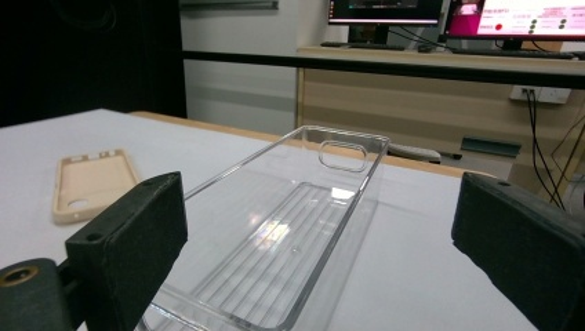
Operator: I'd like the distance from the camera to the spot at <166, 57>.
Robot: 155.6cm
Operator: I'm wondering how far the phone case at <93, 185> is from the spot at <286, 133>.
Robot: 137.7cm
Operator: How much farther than the spot at <233, 193> is the spot at <286, 133> from the camera?
Robot: 145.7cm
